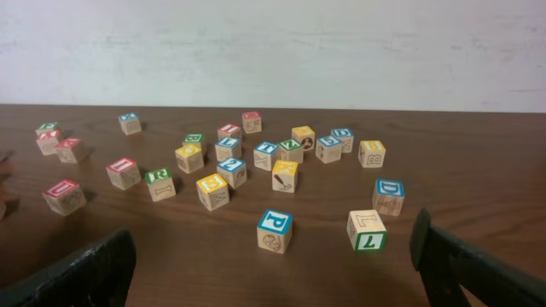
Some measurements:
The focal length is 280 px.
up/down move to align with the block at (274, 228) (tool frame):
Down by 5 inches
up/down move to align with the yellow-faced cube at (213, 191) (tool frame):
Down by 4 inches
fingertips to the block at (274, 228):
8 inches
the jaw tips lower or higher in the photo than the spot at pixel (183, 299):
Higher
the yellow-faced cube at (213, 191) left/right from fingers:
Left by 3 inches
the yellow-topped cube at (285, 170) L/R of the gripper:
Right
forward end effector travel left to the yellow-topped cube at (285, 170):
10 inches
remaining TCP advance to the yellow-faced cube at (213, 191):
8 inches
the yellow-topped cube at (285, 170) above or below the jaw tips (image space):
Above
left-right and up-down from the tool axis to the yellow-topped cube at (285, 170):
Right by 1 inch, down by 4 inches
